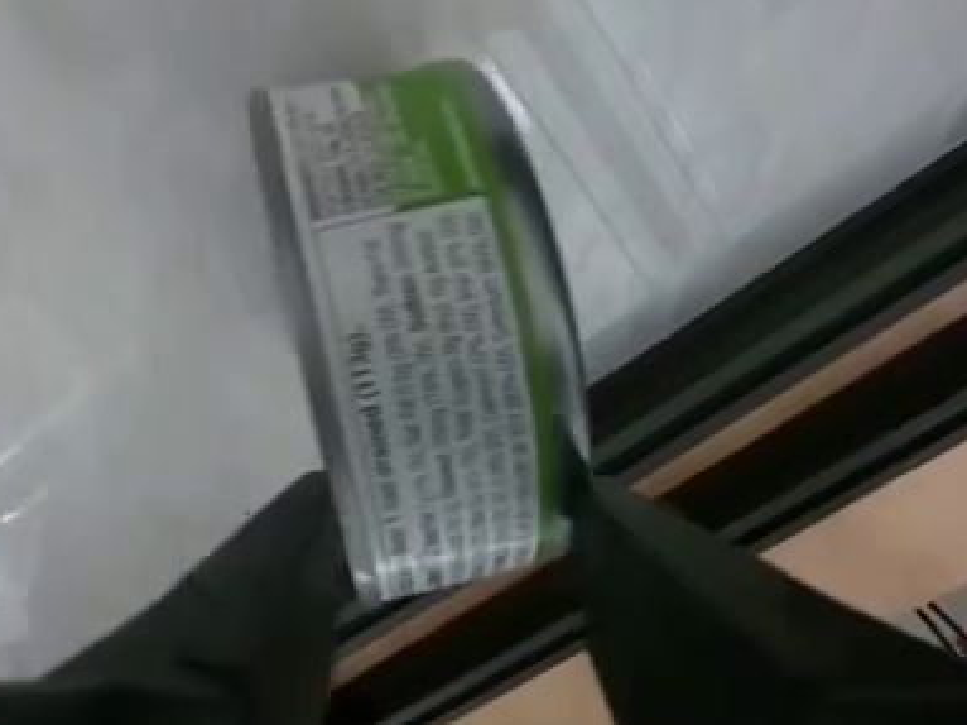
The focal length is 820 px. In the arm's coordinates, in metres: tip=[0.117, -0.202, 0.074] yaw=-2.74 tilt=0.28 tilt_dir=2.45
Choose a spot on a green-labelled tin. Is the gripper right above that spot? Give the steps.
Green-labelled tin: pixel (430, 342)
Spot straight below the gripper: (454, 507)
Error right in the picture ~ -0.004 m
Error up in the picture ~ 0.024 m
Picture right, in the arm's axes = (cos(yaw), sin(yaw)) = (cos(-2.74), sin(-2.74)) = (-0.920, -0.391)
Picture up, in the arm's axes = (-sin(yaw), cos(yaw)) = (0.391, -0.920)
Move = error right * picture right + error up * picture up = -0.004 * (-0.920, -0.391) + 0.024 * (0.391, -0.920) = (0.013, -0.021) m
Target = tip + move = (0.117, -0.202) + (0.013, -0.021) = (0.130, -0.223) m
Distance to move = sqrt(0.013**2 + (-0.021)**2) = 0.025 m
Lined up (within 0.02 m)? 0.025 >= 0.02, so no
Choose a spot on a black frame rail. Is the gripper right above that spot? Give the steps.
Black frame rail: pixel (826, 342)
Spot straight below the gripper: (454, 507)
Error right in the picture ~ 0.104 m
Error up in the picture ~ -0.026 m (measured parallel to the ground, though from here the point appears above the landing spot)
Picture right, in the arm's axes = (cos(yaw), sin(yaw)) = (cos(-2.74), sin(-2.74)) = (-0.920, -0.391)
Picture up, in the arm's axes = (-sin(yaw), cos(yaw)) = (0.391, -0.920)
Move = error right * picture right + error up * picture up = 0.104 * (-0.920, -0.391) + (-0.026) * (0.391, -0.920) = (-0.106, -0.017) m
Target = tip + move = (0.117, -0.202) + (-0.106, -0.017) = (0.011, -0.219) m
Distance to move = sqrt((-0.106)**2 + (-0.017)**2) = 0.107 m
Lined up (within 0.02 m)? 0.107 >= 0.02, so no
